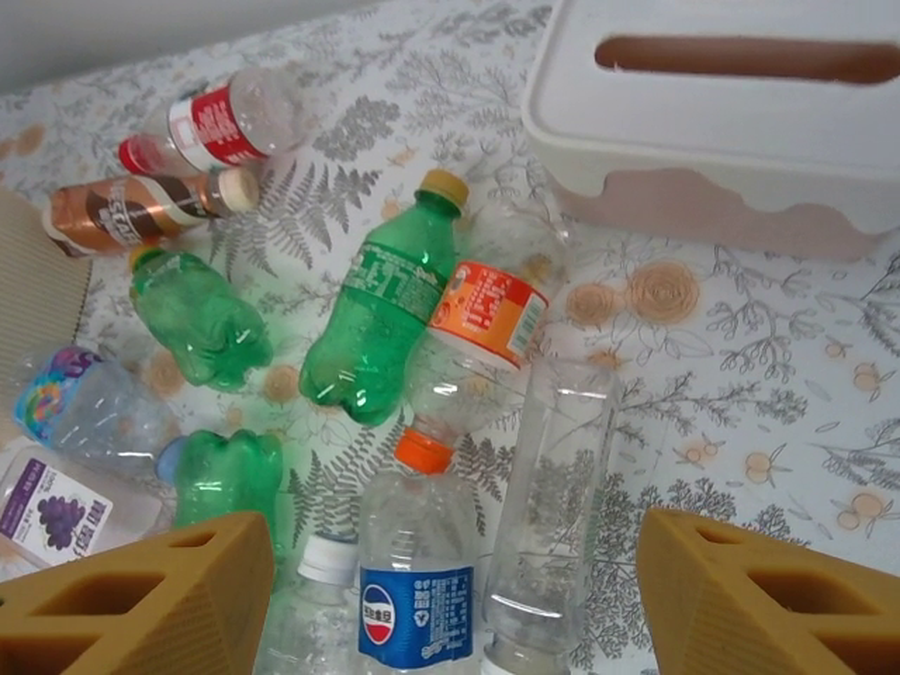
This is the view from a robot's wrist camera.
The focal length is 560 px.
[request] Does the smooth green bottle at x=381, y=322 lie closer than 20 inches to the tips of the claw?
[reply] Yes
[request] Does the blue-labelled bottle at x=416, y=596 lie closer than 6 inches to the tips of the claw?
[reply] No
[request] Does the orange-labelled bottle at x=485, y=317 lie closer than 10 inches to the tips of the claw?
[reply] Yes
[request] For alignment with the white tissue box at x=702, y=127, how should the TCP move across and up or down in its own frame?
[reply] Right: 4.5 inches; up: 1.8 inches
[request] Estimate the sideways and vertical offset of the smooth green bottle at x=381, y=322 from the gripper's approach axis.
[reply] Left: 1.6 inches; down: 2.3 inches
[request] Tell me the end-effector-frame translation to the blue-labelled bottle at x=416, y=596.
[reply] Left: 0.7 inches; down: 6.0 inches; forward: 4.3 inches
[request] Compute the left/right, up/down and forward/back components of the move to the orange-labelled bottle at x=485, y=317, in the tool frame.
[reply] Right: 0.7 inches; down: 1.8 inches; forward: 7.6 inches
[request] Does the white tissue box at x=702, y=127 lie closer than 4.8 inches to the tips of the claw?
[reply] No
